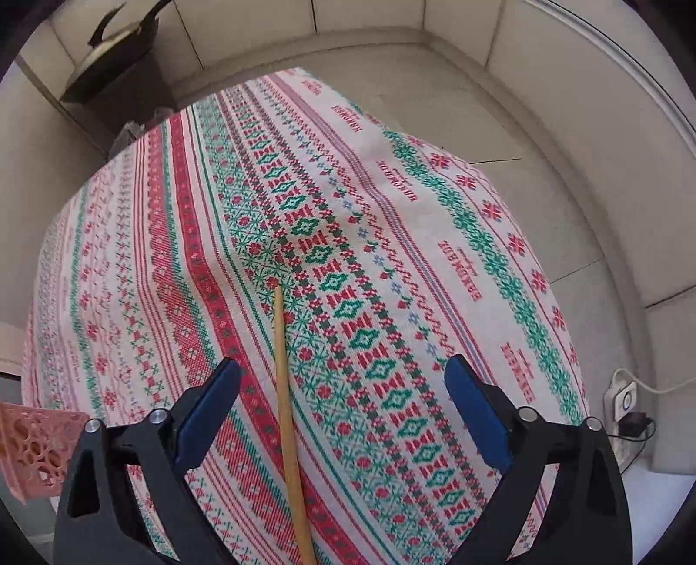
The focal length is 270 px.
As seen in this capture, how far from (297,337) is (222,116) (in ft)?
0.708

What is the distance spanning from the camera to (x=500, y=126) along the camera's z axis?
52.9 cm

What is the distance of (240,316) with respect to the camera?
14.4 centimetres

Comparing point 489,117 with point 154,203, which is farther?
point 489,117

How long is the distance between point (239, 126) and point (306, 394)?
0.214 m

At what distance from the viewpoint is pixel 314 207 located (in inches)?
6.01

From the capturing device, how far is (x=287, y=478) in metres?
0.114

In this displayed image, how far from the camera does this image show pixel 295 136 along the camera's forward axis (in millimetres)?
177

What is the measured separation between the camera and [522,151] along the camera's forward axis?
0.501 meters

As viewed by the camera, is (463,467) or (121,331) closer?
(463,467)

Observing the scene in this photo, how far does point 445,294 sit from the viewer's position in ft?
0.465

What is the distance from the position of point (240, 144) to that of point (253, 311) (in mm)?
135

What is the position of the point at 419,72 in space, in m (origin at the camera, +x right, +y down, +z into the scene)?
(0.242, -0.680, 0.618)

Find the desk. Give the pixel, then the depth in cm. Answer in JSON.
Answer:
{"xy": [434, 183], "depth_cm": 16.5}

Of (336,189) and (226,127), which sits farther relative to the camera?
(226,127)

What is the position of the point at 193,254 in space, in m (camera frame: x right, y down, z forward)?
(-0.095, -0.021, 0.150)

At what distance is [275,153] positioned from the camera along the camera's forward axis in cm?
17.2

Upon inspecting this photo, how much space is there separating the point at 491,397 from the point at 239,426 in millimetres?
125

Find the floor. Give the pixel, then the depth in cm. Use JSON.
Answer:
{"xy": [523, 184], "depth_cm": 46.8}
